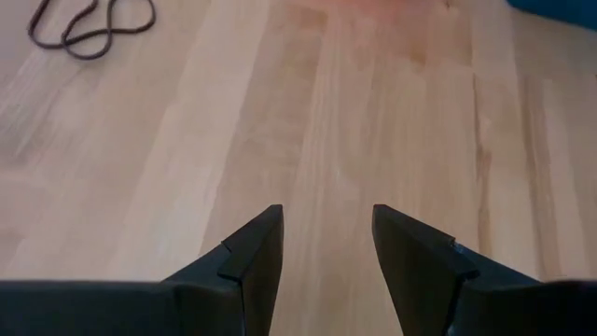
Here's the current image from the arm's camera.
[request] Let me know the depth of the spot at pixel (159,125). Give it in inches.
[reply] Somewhere near 7.8 in.
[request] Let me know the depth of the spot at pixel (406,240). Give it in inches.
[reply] Somewhere near 3.2 in.
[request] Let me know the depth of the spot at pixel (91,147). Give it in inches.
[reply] Somewhere near 7.3 in.
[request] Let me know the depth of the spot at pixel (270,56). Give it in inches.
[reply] Somewhere near 9.2 in.
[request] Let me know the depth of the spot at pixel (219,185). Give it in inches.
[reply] Somewhere near 7.6 in.
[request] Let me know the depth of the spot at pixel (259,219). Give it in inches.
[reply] Somewhere near 3.6 in.
